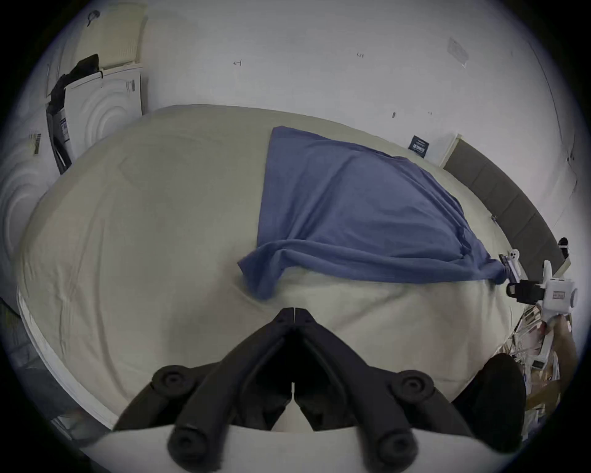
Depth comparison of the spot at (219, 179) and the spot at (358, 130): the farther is the spot at (358, 130).
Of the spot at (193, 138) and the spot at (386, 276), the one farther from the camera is the spot at (193, 138).
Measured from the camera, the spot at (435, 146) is 92.6 centimetres away.
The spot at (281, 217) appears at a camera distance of 22.3 centimetres.
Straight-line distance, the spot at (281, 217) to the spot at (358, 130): 95.3 centimetres.
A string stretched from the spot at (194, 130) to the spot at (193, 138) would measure 8.3 centimetres.
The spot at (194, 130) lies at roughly 38.8 centimetres from the camera.
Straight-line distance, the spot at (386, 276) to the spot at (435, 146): 140.7 centimetres.
